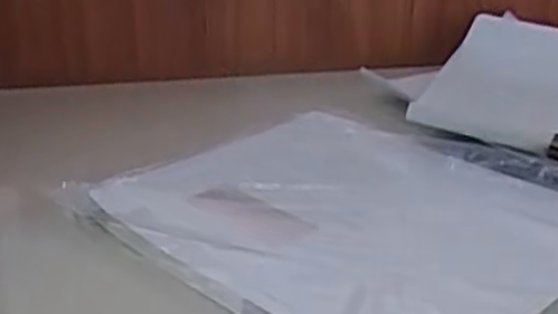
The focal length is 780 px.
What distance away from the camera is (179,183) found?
2.470 ft

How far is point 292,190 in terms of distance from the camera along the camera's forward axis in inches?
28.93

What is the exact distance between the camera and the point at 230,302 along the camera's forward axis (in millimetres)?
584

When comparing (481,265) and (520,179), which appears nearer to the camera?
(481,265)

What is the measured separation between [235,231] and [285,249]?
5.2cm

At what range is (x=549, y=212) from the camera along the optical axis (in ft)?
2.249

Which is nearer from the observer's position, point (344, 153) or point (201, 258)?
point (201, 258)

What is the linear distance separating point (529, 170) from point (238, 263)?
0.286m

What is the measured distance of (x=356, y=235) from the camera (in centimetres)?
68.2

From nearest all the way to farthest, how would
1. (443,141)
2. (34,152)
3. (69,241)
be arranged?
(69,241) → (443,141) → (34,152)

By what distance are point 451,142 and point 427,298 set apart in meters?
0.263

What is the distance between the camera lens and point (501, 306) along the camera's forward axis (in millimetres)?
571

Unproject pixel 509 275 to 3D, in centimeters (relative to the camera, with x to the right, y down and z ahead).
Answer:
(17.5, 9.1, 60.5)

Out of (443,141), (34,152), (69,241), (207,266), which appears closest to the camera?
(207,266)

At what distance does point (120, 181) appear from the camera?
2.426 feet

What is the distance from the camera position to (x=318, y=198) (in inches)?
28.65

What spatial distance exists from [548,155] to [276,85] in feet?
1.358

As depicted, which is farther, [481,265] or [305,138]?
[305,138]

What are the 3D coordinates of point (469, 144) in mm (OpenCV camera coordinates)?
(182, -11, 767)

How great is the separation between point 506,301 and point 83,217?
36.8 cm

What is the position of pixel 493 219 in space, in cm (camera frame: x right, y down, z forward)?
(18.1, 5.3, 67.4)

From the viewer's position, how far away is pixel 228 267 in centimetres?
60.4

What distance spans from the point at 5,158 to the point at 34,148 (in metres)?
0.043
